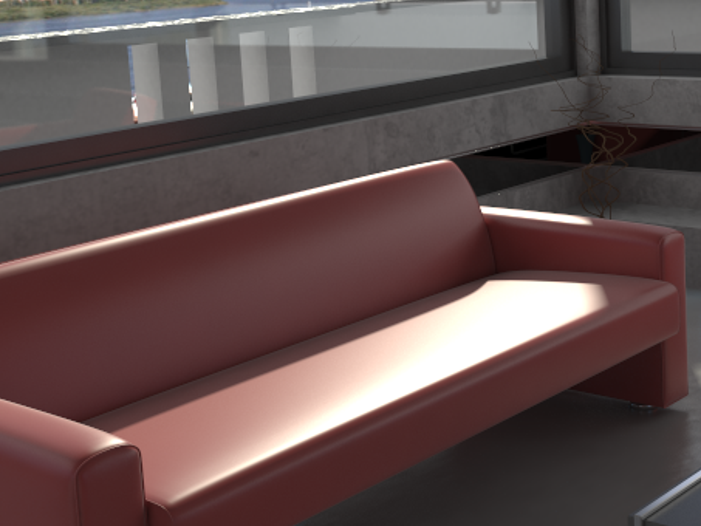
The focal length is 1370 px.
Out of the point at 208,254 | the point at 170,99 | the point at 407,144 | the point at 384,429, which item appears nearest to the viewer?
the point at 384,429

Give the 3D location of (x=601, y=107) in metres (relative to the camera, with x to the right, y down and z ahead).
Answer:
(1.32, -0.82, 7.12)

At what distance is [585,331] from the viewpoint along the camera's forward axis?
4264mm

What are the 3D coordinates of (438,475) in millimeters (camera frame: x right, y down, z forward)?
(289, 688, 4517)

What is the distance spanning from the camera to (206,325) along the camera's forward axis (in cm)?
421

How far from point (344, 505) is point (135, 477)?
1339 millimetres

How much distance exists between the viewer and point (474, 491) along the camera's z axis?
4.37 meters

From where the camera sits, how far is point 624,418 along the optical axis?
489cm

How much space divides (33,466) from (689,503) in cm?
146

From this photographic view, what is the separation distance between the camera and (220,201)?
5370 millimetres

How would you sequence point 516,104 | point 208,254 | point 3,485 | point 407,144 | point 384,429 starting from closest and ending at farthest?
1. point 3,485
2. point 384,429
3. point 208,254
4. point 407,144
5. point 516,104

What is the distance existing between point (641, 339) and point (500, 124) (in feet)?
7.59

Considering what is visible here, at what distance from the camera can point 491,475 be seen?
4480 millimetres

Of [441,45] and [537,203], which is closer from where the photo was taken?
[441,45]

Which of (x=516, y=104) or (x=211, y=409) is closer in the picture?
(x=211, y=409)

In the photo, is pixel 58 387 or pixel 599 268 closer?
pixel 58 387

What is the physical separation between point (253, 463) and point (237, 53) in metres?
2.58

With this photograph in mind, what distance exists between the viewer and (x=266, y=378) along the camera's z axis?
3.99 m

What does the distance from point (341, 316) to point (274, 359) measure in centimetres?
47

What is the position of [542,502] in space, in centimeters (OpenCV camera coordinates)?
(59, 73, 425)

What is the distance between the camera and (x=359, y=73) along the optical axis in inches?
239

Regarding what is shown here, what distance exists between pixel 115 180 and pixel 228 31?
87cm

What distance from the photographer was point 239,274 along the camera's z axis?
4.33 metres
